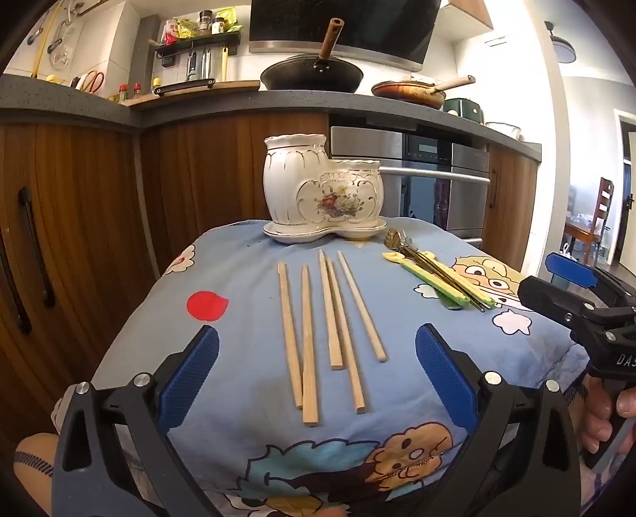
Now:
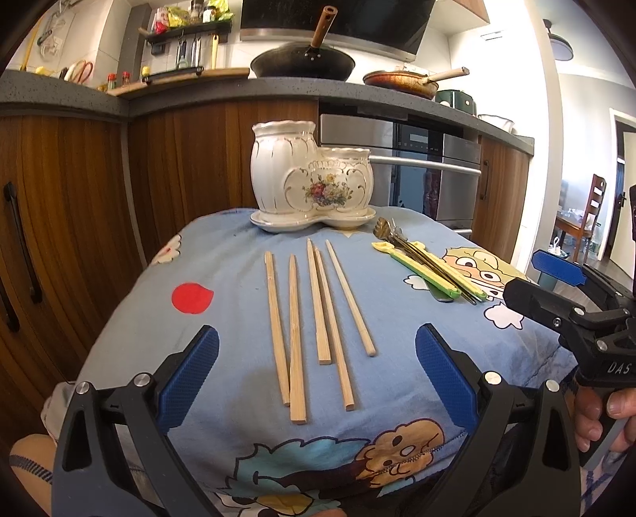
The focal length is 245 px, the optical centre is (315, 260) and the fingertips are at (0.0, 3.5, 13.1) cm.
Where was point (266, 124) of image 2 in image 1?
[278, 137]
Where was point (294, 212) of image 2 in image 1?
[306, 223]
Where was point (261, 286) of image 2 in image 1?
[274, 295]
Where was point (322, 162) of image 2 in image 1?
[333, 174]
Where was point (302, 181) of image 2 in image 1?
[314, 192]
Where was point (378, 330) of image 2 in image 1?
[388, 337]
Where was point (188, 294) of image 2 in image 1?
[203, 302]
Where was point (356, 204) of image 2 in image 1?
[367, 215]
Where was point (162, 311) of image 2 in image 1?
[177, 318]
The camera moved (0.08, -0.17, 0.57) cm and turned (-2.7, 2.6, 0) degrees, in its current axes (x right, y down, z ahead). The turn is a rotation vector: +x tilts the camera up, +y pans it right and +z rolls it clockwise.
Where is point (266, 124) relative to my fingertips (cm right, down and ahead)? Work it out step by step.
Match in image 1: (278, 137)
Lens distortion: too large to triangulate
Estimated depth ≈ 26.7 cm
Right of the camera ≈ -6.0 cm
Down from the camera ≈ -16.9 cm
Offset = (right, down, depth) - fingertips = (-6.0, -16.9, 26.7) - (0.0, 3.5, 13.1) = (-6.0, -20.4, 13.6) cm
Between the fingers? no
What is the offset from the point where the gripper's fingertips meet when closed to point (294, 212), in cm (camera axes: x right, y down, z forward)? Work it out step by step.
Match in image 1: (306, 223)
Lens distortion: small
Without the rotation = (306, 223) rotated by (2.7, -2.6, 0) degrees = (295, 211)
Shift in x = 295 - 294 = 1 px, too small to triangulate
Estimated depth ≈ 31.9 cm
Right of the camera ≈ -2.7 cm
Down from the camera ≈ -6.4 cm
Offset = (right, down, depth) - fingertips = (-2.7, -6.4, 31.9) - (0.0, 3.5, 13.1) = (-2.7, -9.9, 18.8) cm
Between the fingers? no
